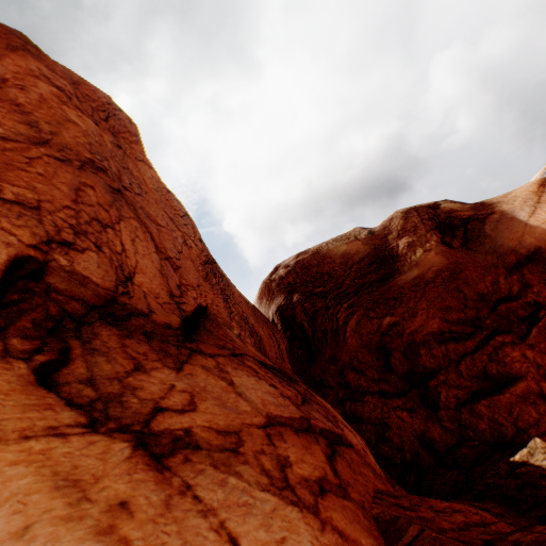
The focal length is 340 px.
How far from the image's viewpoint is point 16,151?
5715 millimetres

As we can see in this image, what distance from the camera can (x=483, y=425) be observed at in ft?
35.7

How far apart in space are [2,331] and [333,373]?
467 inches

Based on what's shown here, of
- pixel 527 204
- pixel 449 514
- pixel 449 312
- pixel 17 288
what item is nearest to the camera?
pixel 449 514

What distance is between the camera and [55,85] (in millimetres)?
8085

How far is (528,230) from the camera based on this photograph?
41.8 feet

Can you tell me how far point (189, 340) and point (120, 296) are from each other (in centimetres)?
137

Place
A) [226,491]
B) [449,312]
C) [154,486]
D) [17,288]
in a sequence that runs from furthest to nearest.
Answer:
[449,312] > [17,288] > [226,491] > [154,486]

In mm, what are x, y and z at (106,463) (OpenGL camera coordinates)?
(-1368, -1571, -2734)

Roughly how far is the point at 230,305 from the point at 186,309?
2577 millimetres

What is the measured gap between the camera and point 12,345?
363 centimetres

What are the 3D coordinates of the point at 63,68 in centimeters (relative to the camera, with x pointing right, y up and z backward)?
(-577, 560, -935)

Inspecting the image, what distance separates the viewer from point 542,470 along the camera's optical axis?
821cm

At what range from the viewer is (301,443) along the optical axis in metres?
4.20

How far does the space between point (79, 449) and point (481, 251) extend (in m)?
14.6

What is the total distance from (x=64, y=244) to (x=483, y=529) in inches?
247

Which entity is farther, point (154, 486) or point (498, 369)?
point (498, 369)

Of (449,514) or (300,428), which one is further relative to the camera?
(300,428)

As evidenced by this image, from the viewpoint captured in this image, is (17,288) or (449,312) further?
(449,312)

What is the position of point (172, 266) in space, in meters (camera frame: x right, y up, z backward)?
(-2.39, 0.14, -8.04)

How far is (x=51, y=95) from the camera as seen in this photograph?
7.74 metres

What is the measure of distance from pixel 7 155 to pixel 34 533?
5665 millimetres

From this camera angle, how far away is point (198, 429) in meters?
3.57
